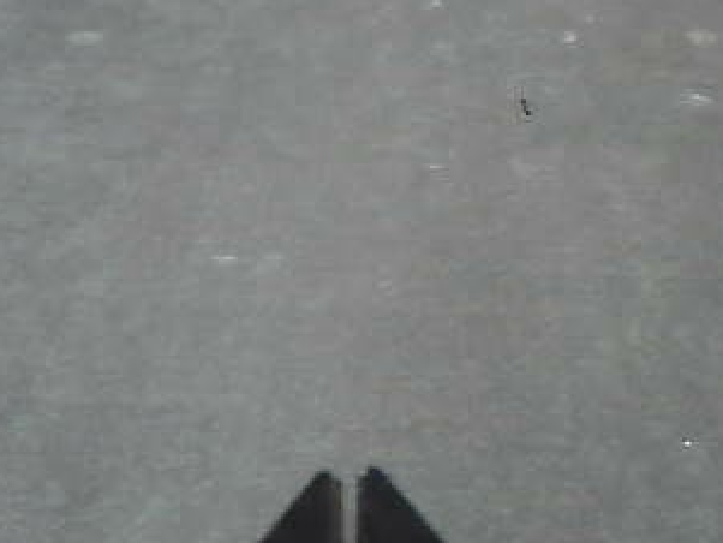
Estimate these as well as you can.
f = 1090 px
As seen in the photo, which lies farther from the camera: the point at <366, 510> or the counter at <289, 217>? The counter at <289, 217>.
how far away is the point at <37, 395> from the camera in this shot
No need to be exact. Approximately 12 inches.
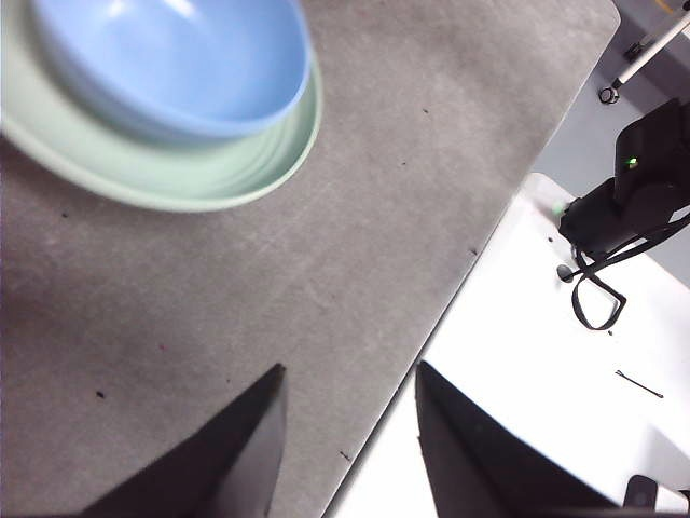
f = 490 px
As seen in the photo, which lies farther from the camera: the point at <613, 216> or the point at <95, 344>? The point at <613, 216>.
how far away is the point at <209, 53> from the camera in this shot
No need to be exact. Approximately 14 inches.
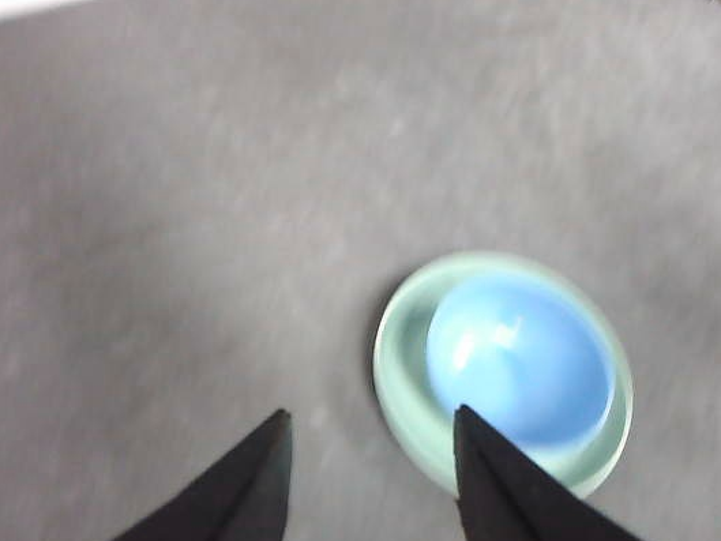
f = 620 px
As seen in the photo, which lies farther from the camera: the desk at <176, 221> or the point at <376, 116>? The point at <376, 116>.
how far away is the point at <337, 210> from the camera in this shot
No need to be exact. Approximately 21 inches.
